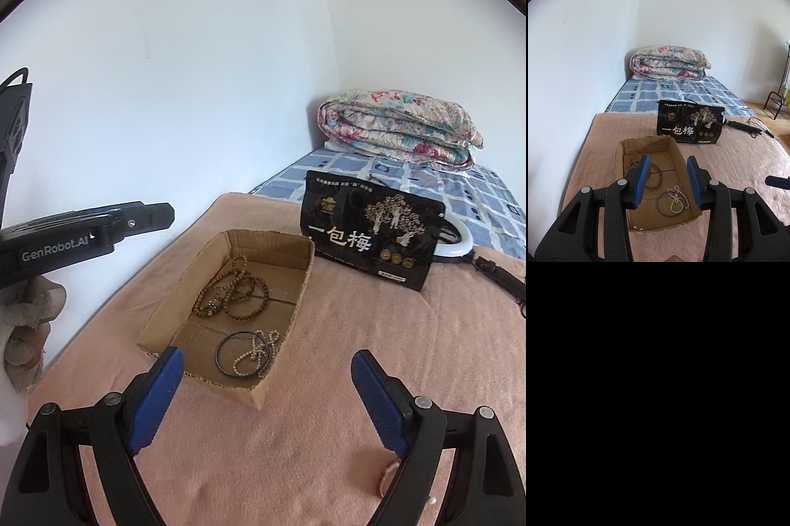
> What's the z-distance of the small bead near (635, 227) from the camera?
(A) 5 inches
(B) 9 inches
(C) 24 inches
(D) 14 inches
(B) 9 inches
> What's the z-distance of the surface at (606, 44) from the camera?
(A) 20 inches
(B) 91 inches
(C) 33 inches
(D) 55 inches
(A) 20 inches
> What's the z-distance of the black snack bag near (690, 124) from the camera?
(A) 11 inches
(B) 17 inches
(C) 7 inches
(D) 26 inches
(B) 17 inches
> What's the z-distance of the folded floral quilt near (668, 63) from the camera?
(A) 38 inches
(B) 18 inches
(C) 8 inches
(A) 38 inches
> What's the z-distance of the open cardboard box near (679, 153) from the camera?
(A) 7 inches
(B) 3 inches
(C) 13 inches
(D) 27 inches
(C) 13 inches
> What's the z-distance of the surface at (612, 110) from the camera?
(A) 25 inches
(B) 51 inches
(A) 25 inches
